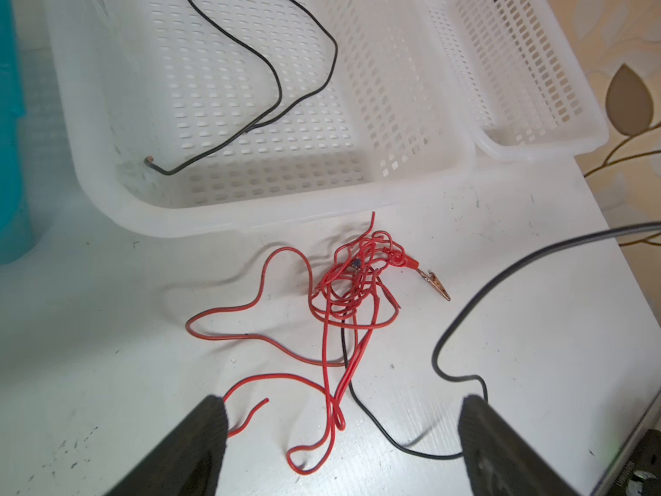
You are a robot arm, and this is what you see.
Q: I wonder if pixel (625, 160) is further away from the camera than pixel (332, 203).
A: yes
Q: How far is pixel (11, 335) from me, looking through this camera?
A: roughly 19.2 centimeters
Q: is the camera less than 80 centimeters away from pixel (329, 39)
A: yes
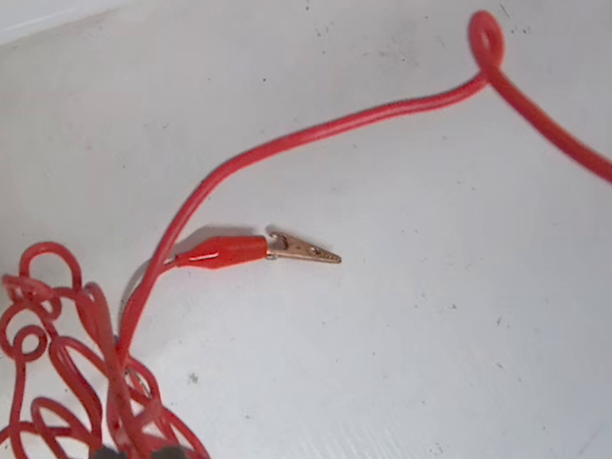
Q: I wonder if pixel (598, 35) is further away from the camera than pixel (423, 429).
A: yes
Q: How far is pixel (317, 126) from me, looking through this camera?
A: roughly 31.9 centimeters
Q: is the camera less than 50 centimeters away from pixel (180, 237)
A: yes
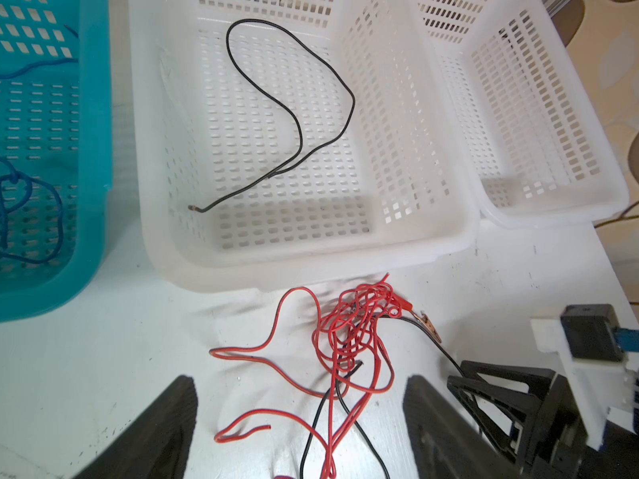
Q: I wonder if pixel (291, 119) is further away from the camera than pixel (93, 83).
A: yes
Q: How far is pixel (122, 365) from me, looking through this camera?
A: roughly 20.8 centimeters
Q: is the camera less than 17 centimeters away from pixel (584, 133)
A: no
